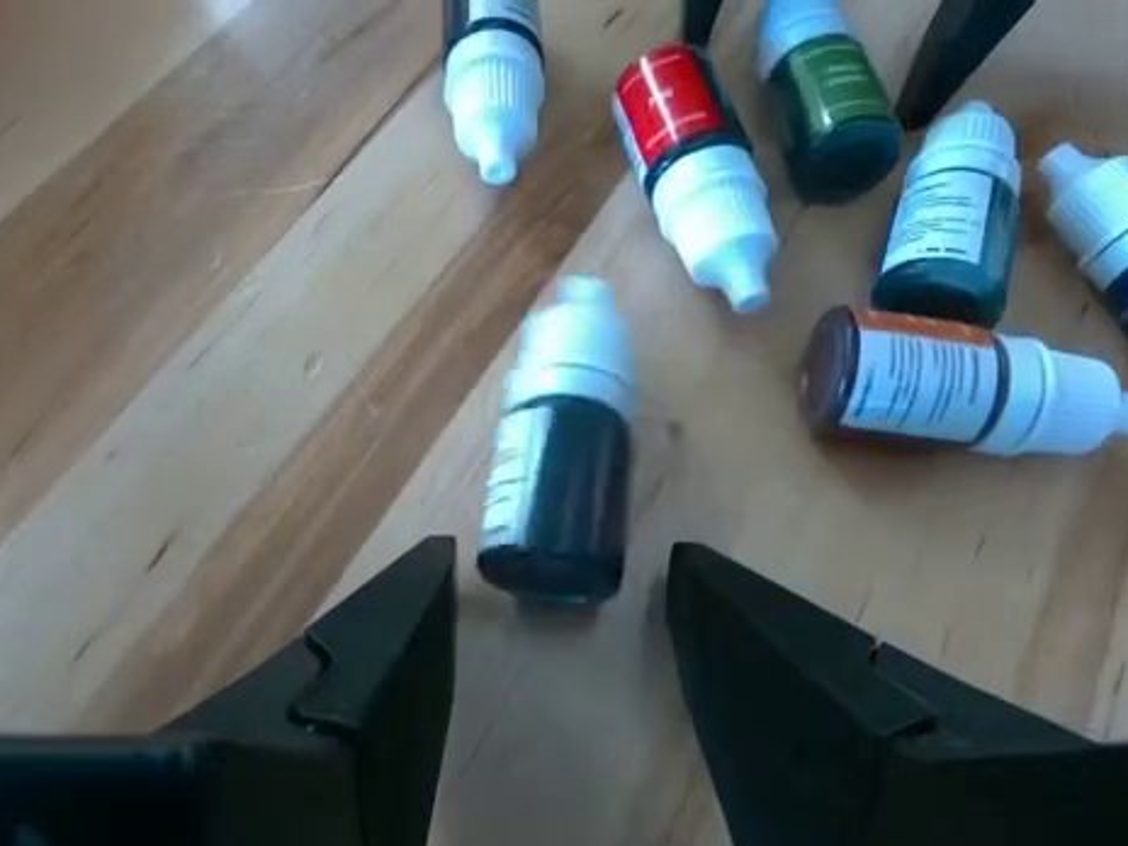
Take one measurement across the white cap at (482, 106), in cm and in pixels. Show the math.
True span ≈ 1.5 cm
Endpoints: (448, 106), (538, 106)
Span in pixels = 538 − 448 = 90 px
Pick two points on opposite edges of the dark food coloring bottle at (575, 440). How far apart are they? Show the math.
True span ≈ 1.8 cm
Endpoints: (497, 433), (630, 446)
Span in pixels = √((630 − 497)² + (446 − 433)²) = 134 px
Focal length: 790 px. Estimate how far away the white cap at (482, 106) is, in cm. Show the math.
Depth = focal length × true span / span in pixels = 790 × 1.5 / 90 = 13.2 cm
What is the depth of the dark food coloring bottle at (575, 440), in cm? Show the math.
Depth = focal length × true span / span in pixels = 790 × 1.8 / 134 = 10.6 cm
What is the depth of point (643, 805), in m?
0.099
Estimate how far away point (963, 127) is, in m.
0.131
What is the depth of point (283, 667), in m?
0.067
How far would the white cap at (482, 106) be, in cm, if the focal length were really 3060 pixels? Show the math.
Depth = focal length × true span / span in pixels = 3060 × 1.5 / 90 = 51.0 cm
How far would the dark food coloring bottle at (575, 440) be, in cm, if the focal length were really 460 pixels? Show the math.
Depth = focal length × true span / span in pixels = 460 × 1.8 / 134 = 6.2 cm
